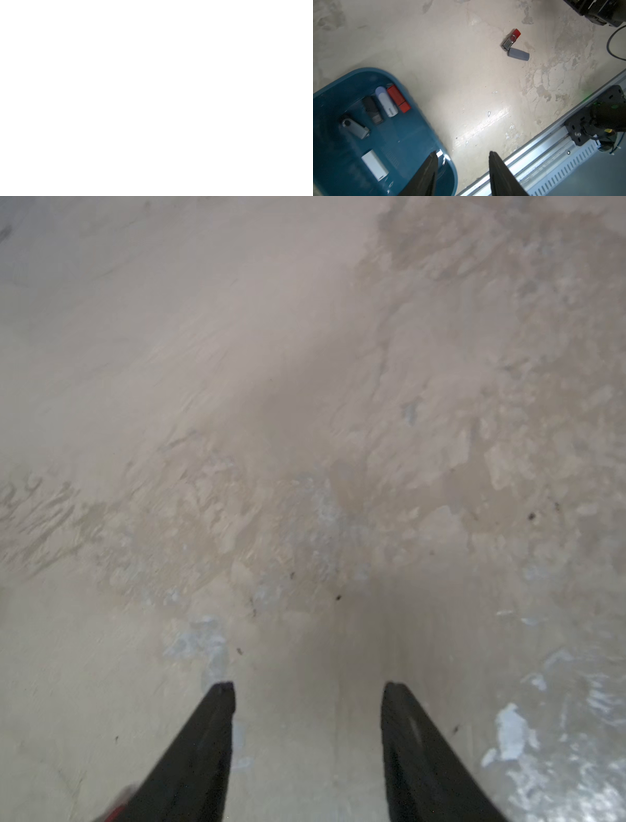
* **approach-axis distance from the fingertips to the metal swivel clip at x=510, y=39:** 0.222 meters
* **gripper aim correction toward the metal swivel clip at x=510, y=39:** right 0.108 meters, up 0.081 meters
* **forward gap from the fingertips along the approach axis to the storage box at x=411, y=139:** 0.102 meters
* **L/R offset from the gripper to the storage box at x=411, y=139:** left 0.111 meters
